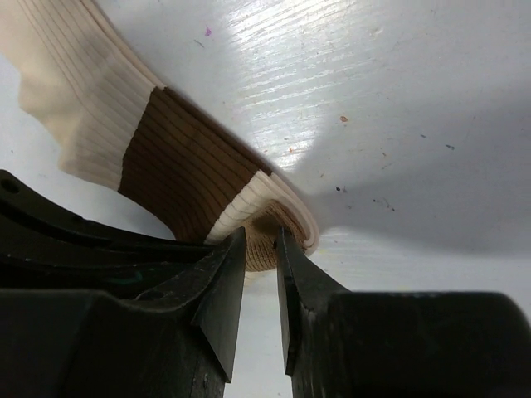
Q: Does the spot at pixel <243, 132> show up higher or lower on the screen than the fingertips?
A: Higher.
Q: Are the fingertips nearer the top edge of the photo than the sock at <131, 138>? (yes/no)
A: No.
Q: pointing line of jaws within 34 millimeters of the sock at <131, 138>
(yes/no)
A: No.
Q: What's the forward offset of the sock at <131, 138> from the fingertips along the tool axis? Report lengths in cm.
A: Approximately 5.6 centimeters.
